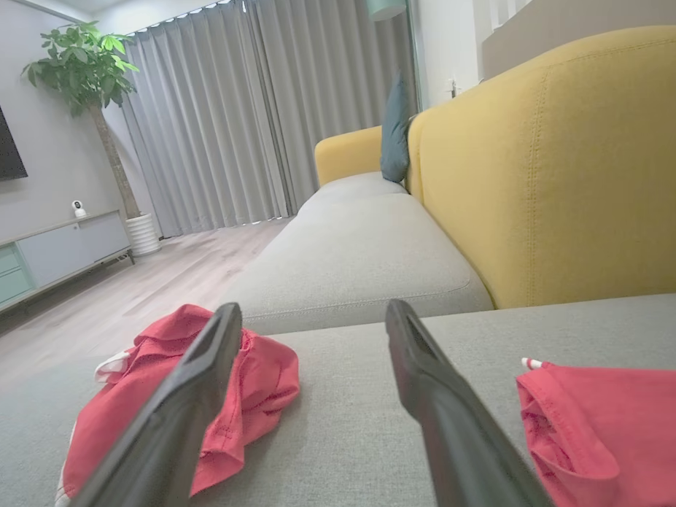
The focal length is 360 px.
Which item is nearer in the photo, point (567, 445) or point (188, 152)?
point (567, 445)

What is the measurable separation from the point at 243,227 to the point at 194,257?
3.394ft

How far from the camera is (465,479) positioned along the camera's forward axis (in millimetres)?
59

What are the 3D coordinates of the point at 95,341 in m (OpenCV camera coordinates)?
(-1.115, 0.404, 1.536)

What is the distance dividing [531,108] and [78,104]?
3.722 m

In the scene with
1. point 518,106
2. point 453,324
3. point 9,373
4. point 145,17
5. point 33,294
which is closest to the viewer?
point 453,324

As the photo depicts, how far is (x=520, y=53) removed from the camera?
1273mm

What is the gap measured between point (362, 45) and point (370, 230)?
3103 mm

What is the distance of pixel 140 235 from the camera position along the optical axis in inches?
128.42

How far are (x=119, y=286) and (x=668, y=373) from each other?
2788mm

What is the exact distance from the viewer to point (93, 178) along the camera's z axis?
315.5 cm

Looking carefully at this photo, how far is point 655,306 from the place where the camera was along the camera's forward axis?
0.421 meters

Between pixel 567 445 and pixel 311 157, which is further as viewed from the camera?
pixel 311 157

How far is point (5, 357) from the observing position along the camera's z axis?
1.532 metres

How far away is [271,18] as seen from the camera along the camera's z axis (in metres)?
3.458

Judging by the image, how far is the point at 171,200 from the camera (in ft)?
13.064

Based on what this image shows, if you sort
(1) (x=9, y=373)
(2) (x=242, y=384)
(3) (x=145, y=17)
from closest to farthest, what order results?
(2) (x=242, y=384) → (1) (x=9, y=373) → (3) (x=145, y=17)

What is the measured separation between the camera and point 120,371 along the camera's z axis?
0.896ft

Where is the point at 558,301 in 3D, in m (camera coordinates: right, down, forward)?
(0.331, 0.073, 0.559)

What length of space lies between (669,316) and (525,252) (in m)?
0.201

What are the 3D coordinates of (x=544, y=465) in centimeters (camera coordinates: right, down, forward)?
(12.3, 12.6, 21.0)

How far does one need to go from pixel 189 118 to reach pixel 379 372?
13.203ft

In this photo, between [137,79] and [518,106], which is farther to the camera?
[137,79]
